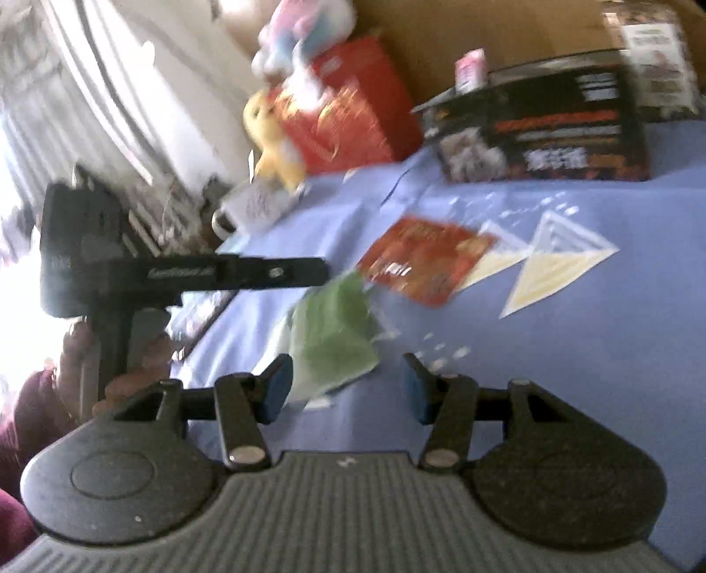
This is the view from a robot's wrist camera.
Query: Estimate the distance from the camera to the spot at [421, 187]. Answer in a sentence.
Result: The distance between the lens and the spot at [421, 187] is 12.5 inches.
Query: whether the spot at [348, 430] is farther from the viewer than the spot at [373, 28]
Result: No.
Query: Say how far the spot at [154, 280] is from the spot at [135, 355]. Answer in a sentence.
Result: A string stretched from the spot at [154, 280] to the spot at [135, 355] would measure 2.4 inches.
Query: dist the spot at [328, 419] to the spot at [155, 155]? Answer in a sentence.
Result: The vector from the spot at [328, 419] to the spot at [155, 155] has a length of 45.9 inches.
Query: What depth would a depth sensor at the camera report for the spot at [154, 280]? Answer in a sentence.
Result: In camera coordinates, the spot at [154, 280] has a depth of 5.6 inches.
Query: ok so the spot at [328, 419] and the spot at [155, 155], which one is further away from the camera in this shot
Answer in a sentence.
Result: Between the spot at [328, 419] and the spot at [155, 155], the more distant from the lens is the spot at [155, 155].
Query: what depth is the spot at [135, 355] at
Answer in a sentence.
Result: From the lens, the spot at [135, 355] is about 6.5 inches away.
